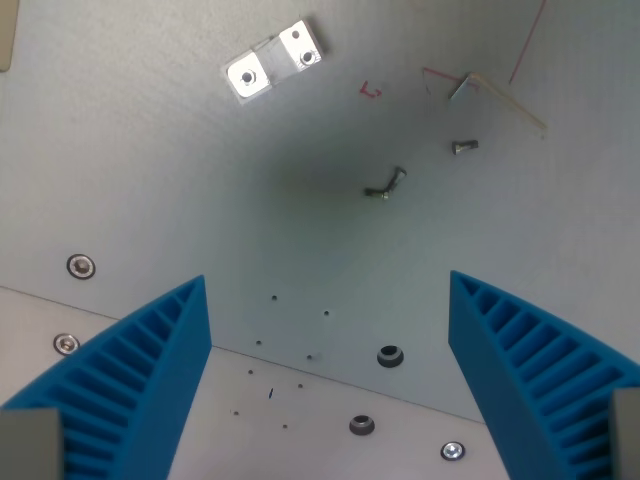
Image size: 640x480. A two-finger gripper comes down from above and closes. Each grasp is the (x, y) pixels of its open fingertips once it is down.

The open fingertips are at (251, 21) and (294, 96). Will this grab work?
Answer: Yes

